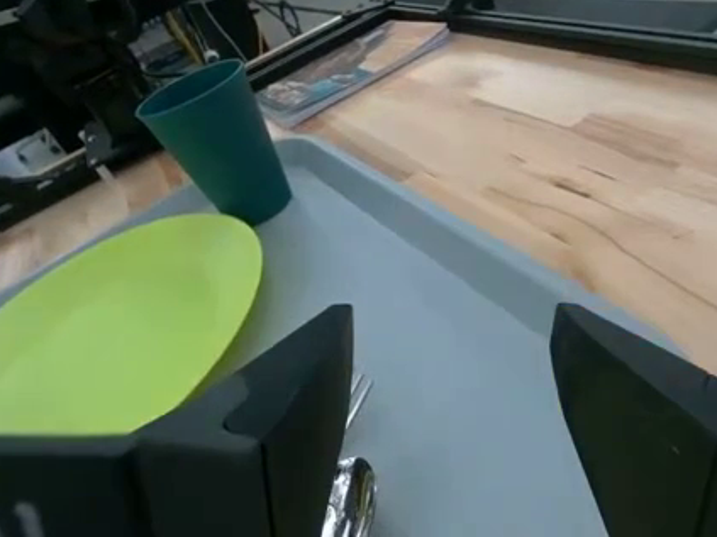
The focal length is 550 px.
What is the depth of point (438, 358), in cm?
26.4
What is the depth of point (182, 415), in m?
0.063
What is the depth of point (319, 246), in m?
0.368
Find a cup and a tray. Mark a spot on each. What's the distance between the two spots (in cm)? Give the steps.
Cup: pixel (200, 114), depth: about 35.2 cm
Tray: pixel (460, 437), depth: about 22.7 cm
Difference in the image plane: about 22.1 cm
Depth difference = 35.2 - 22.7 = 12.5 cm
Straight-line distance = sqrt(difference in the image plane^2 + depth difference^2) = sqrt(22.1^2 + 12.5^2) = 25.4 cm
